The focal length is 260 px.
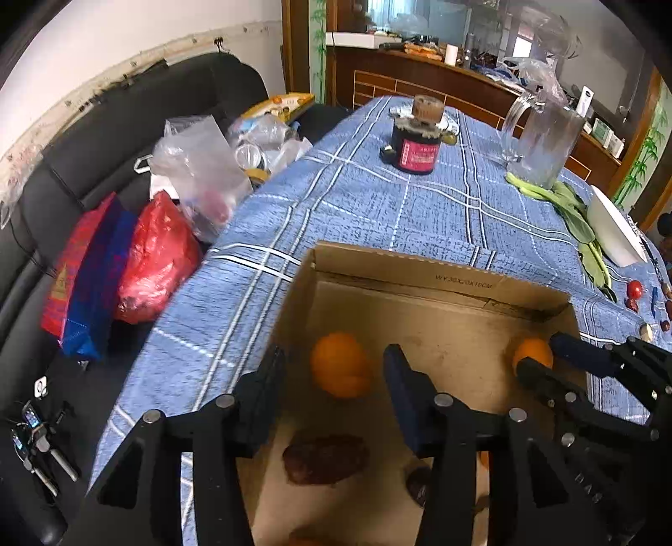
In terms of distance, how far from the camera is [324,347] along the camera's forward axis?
12.6 centimetres

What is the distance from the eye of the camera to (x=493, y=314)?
169 mm

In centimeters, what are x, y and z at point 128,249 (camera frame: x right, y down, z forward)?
(-43.6, -5.4, 41.5)

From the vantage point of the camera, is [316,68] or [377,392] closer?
[377,392]

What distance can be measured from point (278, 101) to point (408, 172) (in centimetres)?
95.4

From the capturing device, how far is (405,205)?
233 mm

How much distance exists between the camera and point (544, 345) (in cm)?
12.9

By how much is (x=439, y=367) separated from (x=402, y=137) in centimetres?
22.9

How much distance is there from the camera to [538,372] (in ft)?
0.353

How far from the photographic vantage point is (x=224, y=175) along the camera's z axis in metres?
0.537

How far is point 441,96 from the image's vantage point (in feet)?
2.240

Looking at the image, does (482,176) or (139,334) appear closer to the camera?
(482,176)

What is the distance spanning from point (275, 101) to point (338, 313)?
3.599 feet

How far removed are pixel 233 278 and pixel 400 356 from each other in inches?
5.10

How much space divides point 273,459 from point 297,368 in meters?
0.059

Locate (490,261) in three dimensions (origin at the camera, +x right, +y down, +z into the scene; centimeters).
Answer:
(12.7, -1.0, 18.4)

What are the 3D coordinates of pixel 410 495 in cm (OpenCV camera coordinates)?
(4.0, 11.7, 9.4)

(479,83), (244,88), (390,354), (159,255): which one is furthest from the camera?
(244,88)

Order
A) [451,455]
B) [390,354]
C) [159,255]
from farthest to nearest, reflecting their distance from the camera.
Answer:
1. [159,255]
2. [390,354]
3. [451,455]

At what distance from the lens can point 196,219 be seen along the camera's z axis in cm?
52.5

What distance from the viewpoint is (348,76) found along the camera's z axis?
0.845 metres

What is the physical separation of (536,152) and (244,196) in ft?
2.021

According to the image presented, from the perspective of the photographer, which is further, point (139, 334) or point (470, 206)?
point (139, 334)
